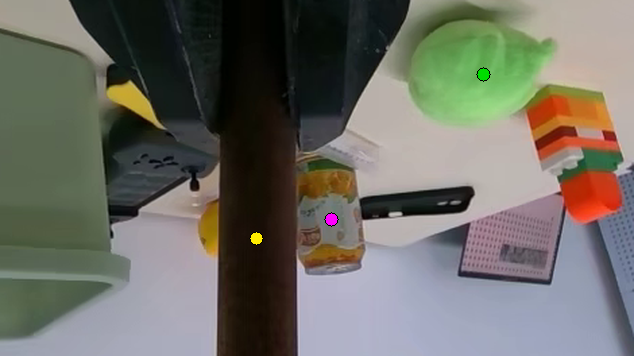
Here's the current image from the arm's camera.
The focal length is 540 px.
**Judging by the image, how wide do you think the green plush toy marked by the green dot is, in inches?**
3.1

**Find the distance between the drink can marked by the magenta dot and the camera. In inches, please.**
19.5

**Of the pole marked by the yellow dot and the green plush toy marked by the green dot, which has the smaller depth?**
pole

